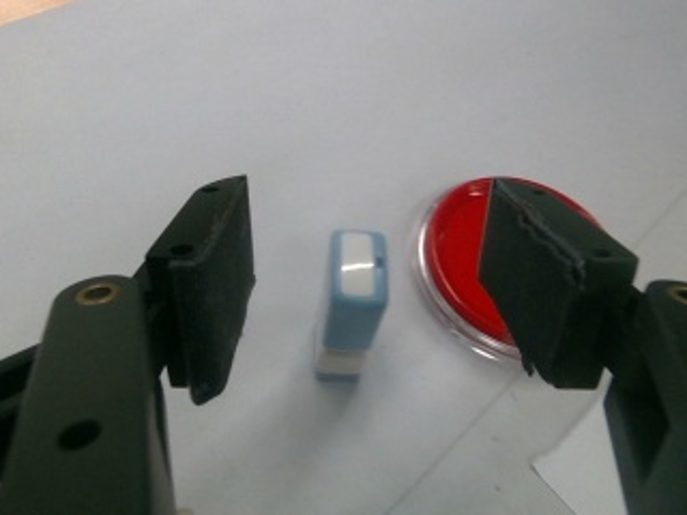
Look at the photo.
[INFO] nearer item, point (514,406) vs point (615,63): point (514,406)
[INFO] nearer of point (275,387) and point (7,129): point (275,387)
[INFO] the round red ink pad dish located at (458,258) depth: 176 millimetres
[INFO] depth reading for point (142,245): 180 millimetres
